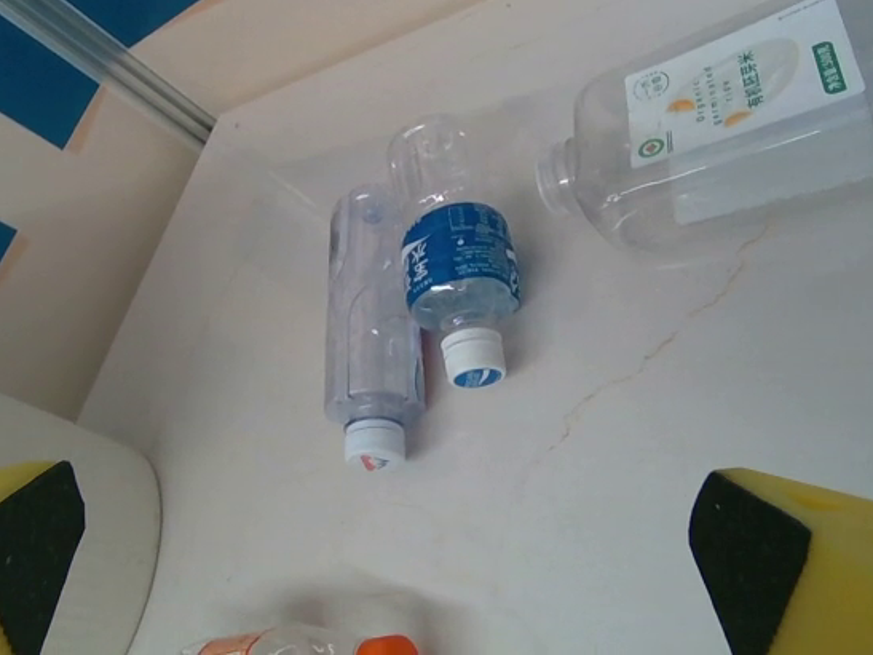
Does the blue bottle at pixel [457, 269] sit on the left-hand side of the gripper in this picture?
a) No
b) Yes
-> a
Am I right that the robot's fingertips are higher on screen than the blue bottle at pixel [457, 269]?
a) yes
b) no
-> b
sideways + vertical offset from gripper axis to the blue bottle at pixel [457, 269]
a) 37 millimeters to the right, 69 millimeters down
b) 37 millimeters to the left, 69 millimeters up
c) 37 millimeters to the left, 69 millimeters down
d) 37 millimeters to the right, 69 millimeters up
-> a
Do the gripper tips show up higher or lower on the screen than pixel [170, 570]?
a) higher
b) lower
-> a
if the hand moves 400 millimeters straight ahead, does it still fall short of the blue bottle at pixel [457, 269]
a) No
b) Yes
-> a
